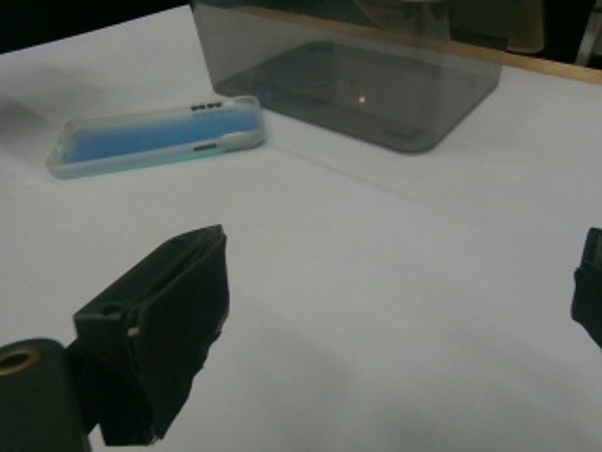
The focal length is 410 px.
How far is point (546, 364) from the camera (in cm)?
16.7
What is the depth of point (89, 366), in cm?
6.1
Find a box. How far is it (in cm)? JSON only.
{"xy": [356, 80], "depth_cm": 27.3}
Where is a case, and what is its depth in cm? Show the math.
Position in the image: (153, 142)
Edges: (51, 153), (261, 120)
Apparent span = sqrt((261 - 51)^2 + (153 - 120)^2) = 213 px
Actual span ≈ 15.3 cm
Distance = focal length * actual span / apparent span = 410 * 15.3 / 213 = 29.5 cm
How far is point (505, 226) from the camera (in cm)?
22.9
